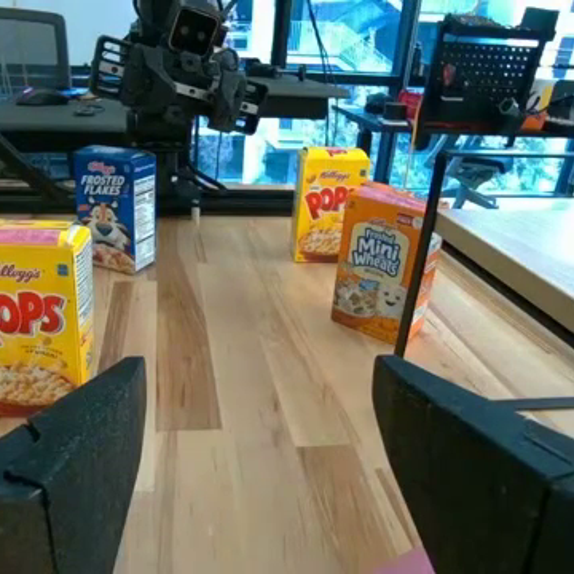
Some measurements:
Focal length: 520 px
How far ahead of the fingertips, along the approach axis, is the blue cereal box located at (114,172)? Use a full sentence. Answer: The forward distance from the fingertips along the tool axis to the blue cereal box located at (114,172) is 426 mm.
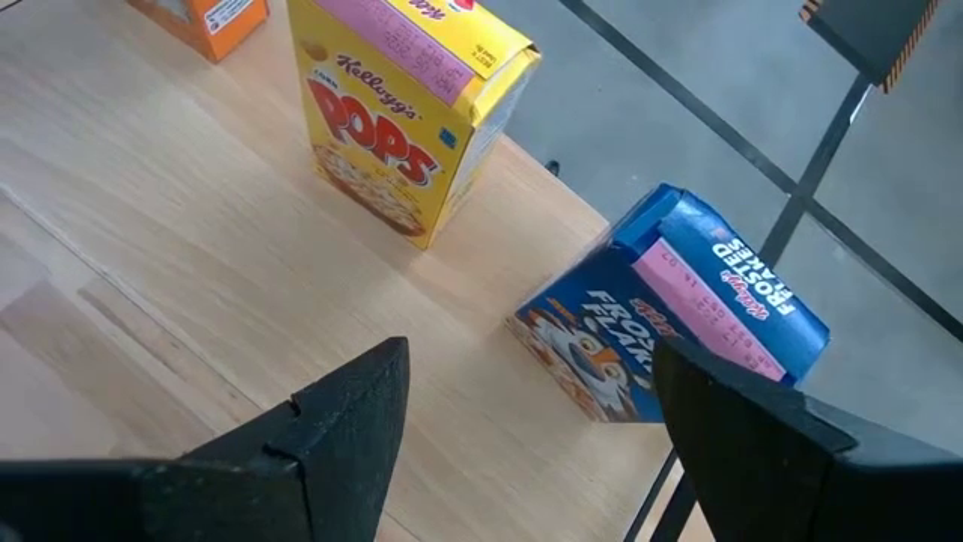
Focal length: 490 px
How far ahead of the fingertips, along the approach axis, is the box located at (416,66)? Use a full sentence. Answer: The forward distance from the fingertips along the tool axis to the box located at (416,66) is 62 mm.
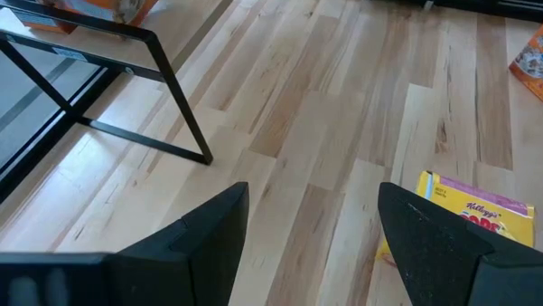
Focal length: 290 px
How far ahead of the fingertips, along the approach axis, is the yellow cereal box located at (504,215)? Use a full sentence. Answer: The forward distance from the fingertips along the tool axis to the yellow cereal box located at (504,215) is 60 mm.
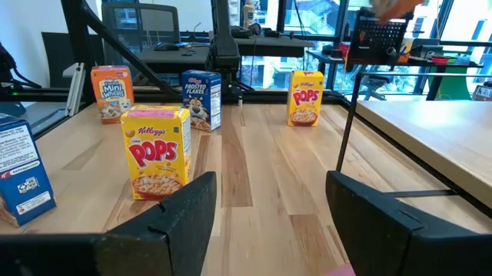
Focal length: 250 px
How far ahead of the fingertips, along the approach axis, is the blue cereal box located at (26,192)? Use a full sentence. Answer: The forward distance from the fingertips along the tool axis to the blue cereal box located at (26,192) is 150 mm.
